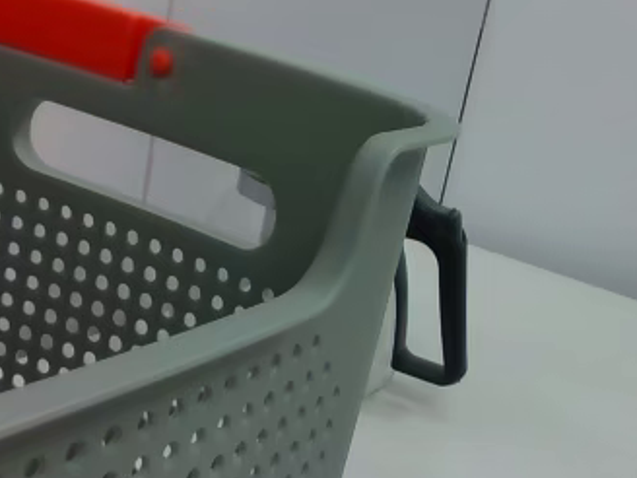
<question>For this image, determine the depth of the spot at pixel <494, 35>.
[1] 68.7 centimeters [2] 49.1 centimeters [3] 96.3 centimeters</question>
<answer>3</answer>
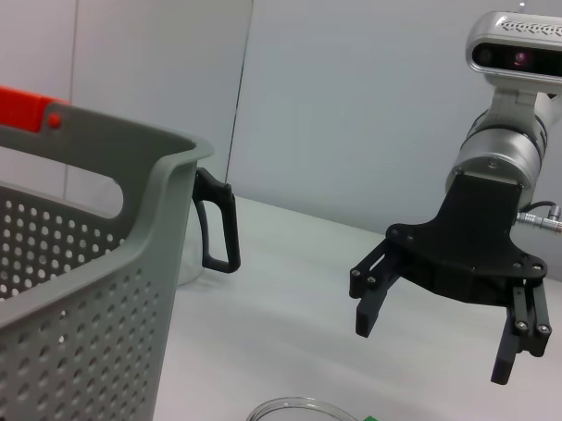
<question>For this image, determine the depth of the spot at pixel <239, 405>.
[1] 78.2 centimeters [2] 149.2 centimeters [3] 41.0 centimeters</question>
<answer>3</answer>
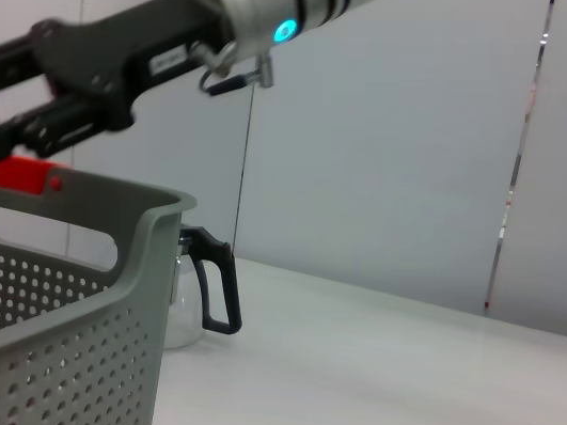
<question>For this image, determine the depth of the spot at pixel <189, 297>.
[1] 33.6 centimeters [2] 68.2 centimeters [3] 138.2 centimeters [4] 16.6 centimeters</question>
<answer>2</answer>
